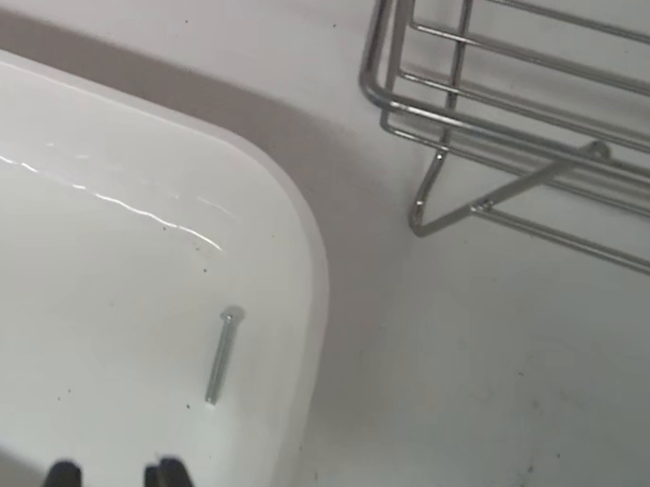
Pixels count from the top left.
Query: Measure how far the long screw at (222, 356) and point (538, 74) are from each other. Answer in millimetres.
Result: roughly 194 mm
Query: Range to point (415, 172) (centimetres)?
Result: 30.8 cm, roughly.
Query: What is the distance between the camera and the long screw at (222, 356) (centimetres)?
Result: It's 26.0 cm away.
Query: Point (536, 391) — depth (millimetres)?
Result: Maybe 292 mm.
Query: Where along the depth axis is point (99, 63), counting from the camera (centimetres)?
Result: Estimated at 28.4 cm.
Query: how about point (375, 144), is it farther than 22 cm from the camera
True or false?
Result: True
